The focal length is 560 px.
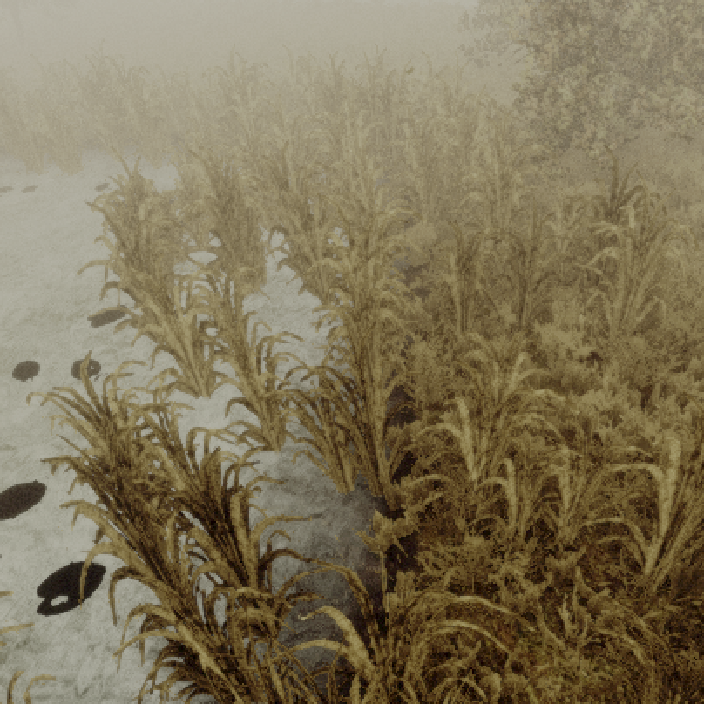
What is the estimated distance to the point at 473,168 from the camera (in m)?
6.74

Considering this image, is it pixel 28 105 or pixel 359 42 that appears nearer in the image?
pixel 28 105

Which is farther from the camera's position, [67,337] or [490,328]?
[67,337]

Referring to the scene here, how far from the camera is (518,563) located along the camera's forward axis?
13.3 ft

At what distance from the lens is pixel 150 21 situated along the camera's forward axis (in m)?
26.7

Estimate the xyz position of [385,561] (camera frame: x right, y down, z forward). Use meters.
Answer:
(0.24, 1.60, 4.47)

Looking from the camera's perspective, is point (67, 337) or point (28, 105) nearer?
point (67, 337)

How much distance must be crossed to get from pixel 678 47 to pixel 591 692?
27.9 ft

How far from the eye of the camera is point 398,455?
4.68 m

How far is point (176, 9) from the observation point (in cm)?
2968

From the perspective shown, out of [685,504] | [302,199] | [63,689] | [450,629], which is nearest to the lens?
[450,629]

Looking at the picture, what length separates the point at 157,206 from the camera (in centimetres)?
693

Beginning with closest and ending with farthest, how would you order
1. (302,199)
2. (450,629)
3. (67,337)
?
(450,629) → (302,199) → (67,337)

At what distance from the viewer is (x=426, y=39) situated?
16.7 meters

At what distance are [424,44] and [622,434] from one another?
15391 mm

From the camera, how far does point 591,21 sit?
7759mm

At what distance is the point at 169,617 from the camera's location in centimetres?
300

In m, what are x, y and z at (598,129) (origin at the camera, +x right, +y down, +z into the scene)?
(3.51, -3.22, 8.14)

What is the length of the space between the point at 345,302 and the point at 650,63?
649 centimetres

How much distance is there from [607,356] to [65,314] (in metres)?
7.02

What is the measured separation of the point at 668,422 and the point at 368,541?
8.88 ft

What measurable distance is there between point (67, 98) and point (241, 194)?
33.6 ft

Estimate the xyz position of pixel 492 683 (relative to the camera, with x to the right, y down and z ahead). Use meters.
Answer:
(0.80, 1.93, 3.50)
